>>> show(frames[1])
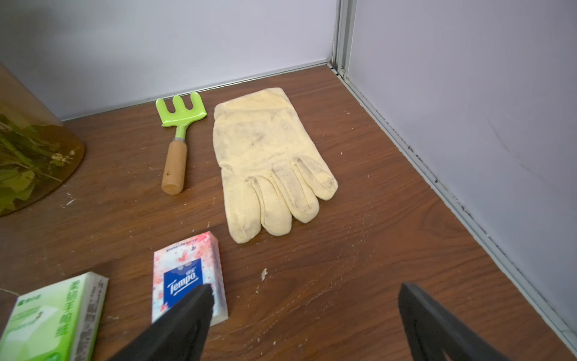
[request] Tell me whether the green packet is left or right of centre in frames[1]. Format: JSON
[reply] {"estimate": "left"}
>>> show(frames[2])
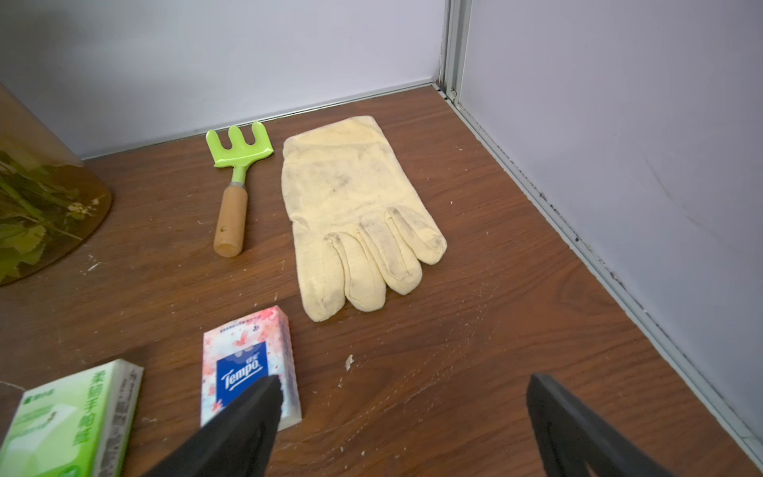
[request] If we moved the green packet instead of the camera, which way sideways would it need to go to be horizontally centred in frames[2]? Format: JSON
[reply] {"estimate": "right"}
